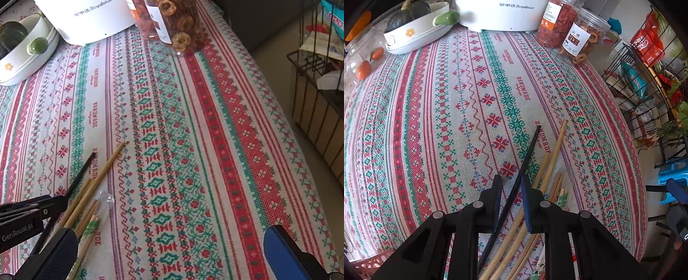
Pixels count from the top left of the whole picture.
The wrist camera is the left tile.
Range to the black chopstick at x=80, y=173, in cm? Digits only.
25.8

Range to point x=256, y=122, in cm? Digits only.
22.7

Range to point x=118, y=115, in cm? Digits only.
28.9

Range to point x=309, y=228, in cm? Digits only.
16.3

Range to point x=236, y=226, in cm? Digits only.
18.4

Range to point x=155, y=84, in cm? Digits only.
29.8

